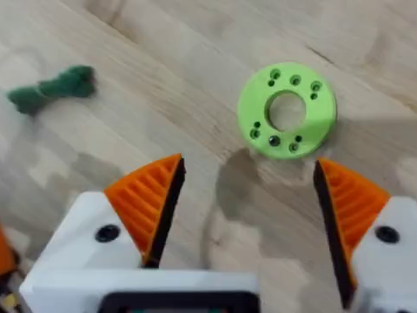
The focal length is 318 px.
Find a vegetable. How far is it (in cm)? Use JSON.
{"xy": [49, 87], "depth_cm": 33.5}
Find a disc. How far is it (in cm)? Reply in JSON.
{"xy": [286, 109], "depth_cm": 30.3}
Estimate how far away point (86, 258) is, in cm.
13.0
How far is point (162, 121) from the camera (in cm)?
33.4
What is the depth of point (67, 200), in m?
0.363
